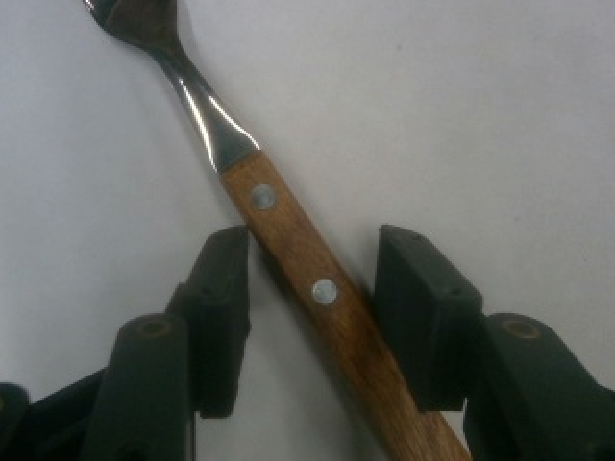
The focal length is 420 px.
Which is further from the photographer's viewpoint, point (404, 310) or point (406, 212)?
point (406, 212)

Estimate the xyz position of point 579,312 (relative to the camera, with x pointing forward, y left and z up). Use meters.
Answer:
(0.115, -0.071, -0.021)

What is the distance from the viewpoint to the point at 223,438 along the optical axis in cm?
10.8

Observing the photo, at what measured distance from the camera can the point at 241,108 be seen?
0.114m

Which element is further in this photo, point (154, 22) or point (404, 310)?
point (154, 22)

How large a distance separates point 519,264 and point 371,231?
4.0 centimetres

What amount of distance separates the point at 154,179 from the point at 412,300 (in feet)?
0.244

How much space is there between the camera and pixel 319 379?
0.110 m

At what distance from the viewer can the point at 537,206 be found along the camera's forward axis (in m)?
0.116

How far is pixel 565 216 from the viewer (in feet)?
0.381

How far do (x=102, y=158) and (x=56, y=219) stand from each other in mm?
21

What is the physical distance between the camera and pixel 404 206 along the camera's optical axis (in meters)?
0.114

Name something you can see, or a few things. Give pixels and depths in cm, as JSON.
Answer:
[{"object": "fork", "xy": [293, 250], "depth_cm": 10.0}]

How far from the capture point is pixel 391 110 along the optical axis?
11.6 cm

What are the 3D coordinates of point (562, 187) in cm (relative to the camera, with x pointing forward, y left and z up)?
(11.6, -6.8, 1.2)

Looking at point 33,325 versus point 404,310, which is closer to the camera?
point 404,310

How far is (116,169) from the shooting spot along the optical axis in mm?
111

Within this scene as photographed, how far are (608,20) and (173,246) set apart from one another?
5.25 inches
